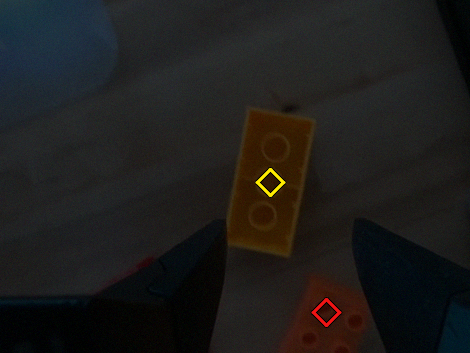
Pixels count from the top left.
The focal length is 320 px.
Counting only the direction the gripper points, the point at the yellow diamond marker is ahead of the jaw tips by 4.3 centimetres.
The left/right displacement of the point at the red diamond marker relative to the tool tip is 1.9 centimetres to the right.
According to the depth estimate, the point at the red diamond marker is 15.1 centimetres from the camera.
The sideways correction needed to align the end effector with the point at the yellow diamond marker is 0.8 centimetres to the left.
